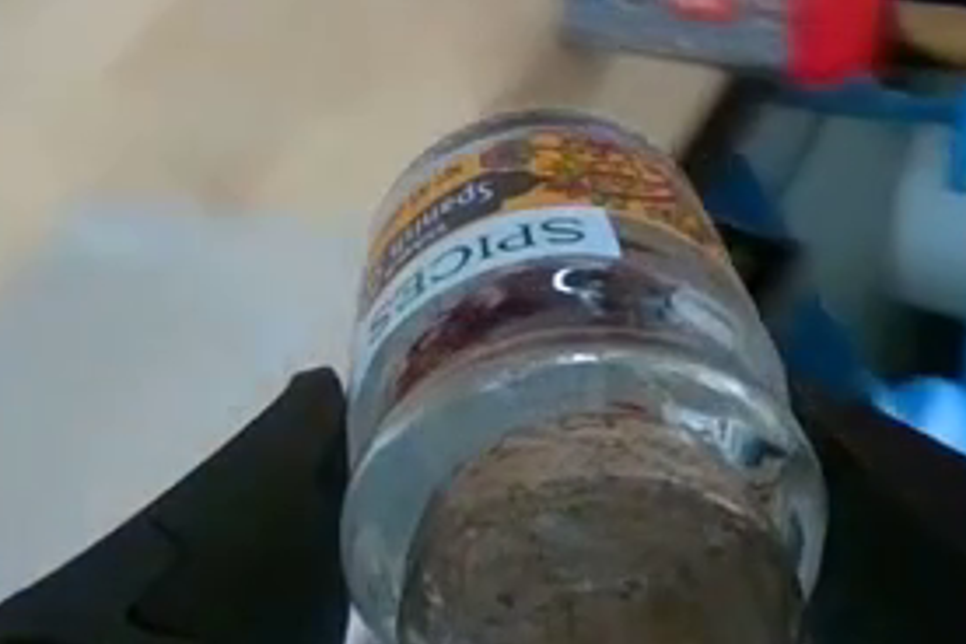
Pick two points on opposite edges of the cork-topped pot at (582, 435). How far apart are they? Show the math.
Actual span ~ 3.4 cm
Edge pixels: (351, 448), (806, 448)
Span in the image = 806 - 351 = 455 px
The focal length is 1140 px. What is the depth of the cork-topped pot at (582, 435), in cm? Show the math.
Depth = focal length * actual span / span in the image = 1140 * 3.4 / 455 = 8.5 cm
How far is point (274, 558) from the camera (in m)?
0.071
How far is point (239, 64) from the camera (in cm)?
23.8
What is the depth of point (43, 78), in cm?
20.4
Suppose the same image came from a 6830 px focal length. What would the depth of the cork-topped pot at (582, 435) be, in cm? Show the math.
Depth = focal length * actual span / span in the image = 6830 * 3.4 / 455 = 51.0 cm
